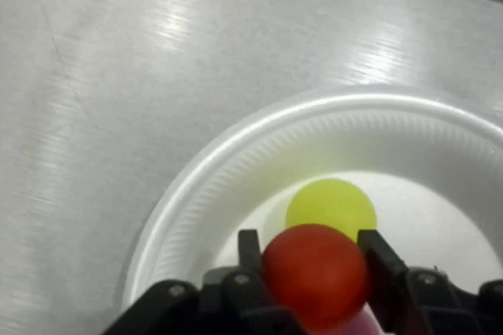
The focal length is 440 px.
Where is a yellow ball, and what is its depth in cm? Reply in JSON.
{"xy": [330, 202], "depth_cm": 21.0}
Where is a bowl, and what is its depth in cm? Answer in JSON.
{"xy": [213, 200], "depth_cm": 20.2}
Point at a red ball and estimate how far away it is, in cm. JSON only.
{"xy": [315, 277], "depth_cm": 14.4}
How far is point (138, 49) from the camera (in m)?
0.219
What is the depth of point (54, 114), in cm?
21.9
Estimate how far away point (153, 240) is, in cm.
19.4
